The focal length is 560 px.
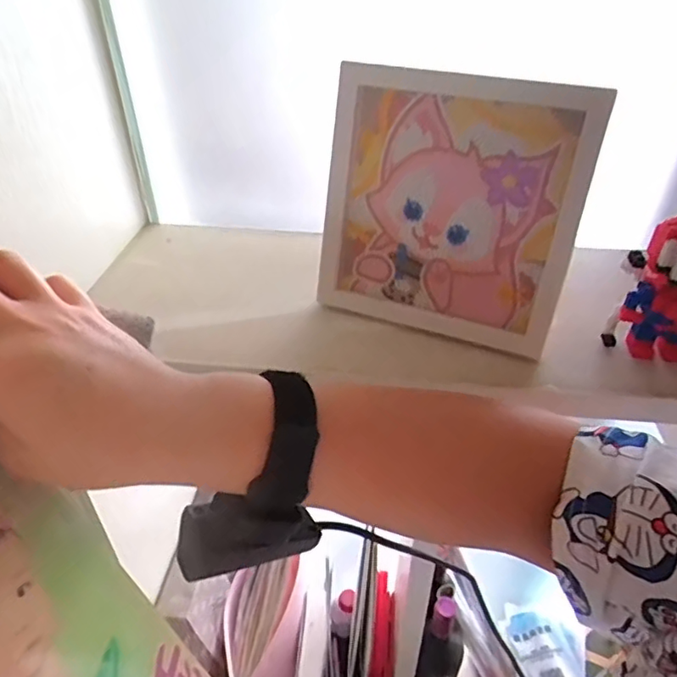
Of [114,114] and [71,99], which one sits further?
[114,114]

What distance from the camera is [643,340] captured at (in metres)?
0.39

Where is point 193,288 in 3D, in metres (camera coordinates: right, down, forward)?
(-0.128, -0.044, 0.491)

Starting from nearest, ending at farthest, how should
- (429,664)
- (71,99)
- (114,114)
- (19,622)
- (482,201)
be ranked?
(19,622) → (482,201) → (71,99) → (114,114) → (429,664)

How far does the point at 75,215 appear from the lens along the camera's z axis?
0.45m

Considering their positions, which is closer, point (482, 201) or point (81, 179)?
point (482, 201)

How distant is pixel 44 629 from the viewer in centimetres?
25.2

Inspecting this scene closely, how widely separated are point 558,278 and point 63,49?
40.1 centimetres

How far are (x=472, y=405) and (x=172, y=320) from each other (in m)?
0.26

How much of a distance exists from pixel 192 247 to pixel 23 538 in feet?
1.06

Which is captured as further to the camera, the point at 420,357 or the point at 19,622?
the point at 420,357

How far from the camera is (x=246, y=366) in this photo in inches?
15.34

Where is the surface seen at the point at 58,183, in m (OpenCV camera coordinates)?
(-0.212, -0.117, 0.422)

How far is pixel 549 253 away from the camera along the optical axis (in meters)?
0.37

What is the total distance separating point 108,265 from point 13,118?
0.498 feet

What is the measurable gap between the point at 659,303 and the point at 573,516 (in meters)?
0.18

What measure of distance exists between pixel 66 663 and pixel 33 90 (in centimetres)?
35.6

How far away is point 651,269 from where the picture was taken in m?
0.36

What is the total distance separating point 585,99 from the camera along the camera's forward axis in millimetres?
327

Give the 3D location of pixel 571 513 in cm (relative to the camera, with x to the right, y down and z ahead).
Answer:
(11.4, 8.6, 27.2)

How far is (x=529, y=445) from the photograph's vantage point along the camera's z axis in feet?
0.96

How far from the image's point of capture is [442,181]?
1.294 feet

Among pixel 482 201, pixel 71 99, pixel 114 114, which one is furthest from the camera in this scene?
pixel 114 114
